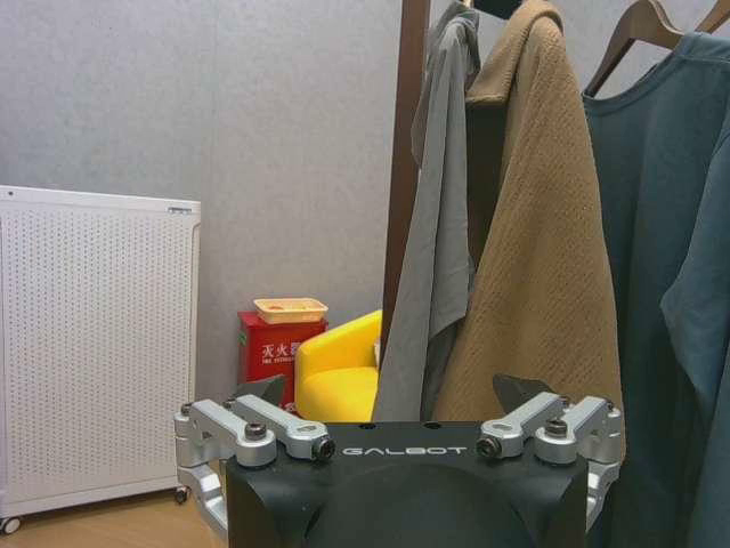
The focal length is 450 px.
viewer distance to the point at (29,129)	5.2 ft
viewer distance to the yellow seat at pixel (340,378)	6.1 ft
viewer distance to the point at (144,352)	5.0 ft
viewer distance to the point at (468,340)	1.4 ft
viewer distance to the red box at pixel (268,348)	6.3 ft
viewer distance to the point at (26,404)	4.6 ft
